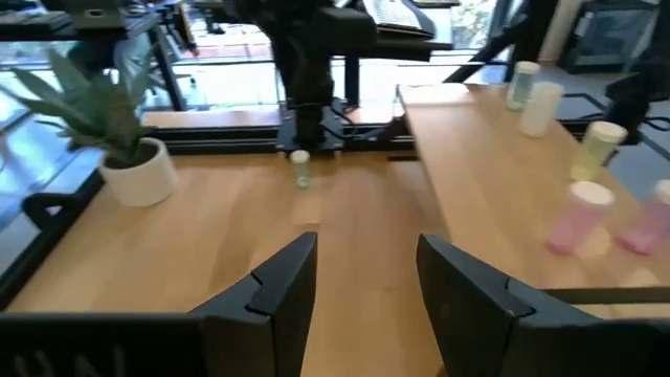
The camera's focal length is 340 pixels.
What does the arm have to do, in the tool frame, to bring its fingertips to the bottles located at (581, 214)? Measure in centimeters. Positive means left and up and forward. -17.2, -4.6, 13.5
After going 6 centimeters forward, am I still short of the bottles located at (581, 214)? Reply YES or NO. YES
